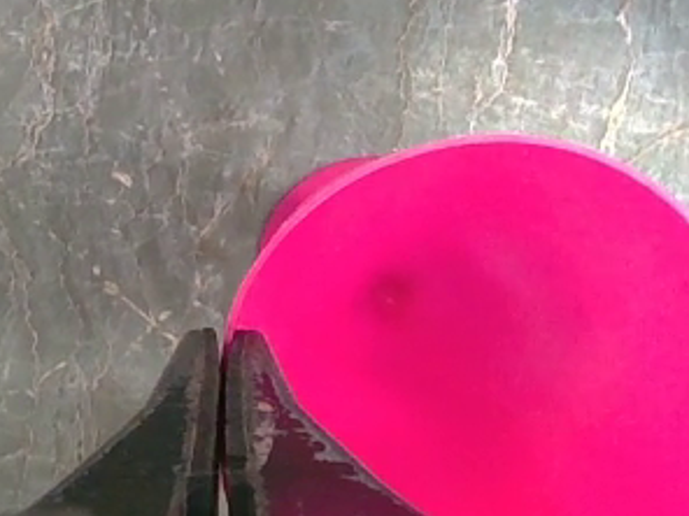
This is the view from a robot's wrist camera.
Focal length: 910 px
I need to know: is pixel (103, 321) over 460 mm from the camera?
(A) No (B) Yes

(A)

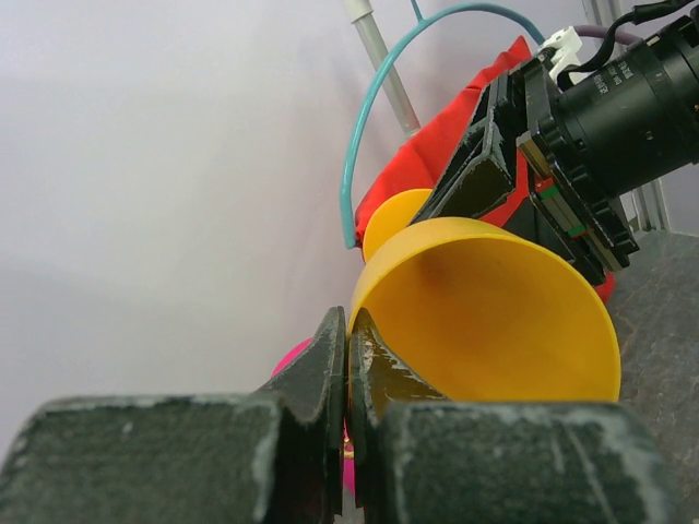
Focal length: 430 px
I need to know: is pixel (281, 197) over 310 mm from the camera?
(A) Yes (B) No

(A)

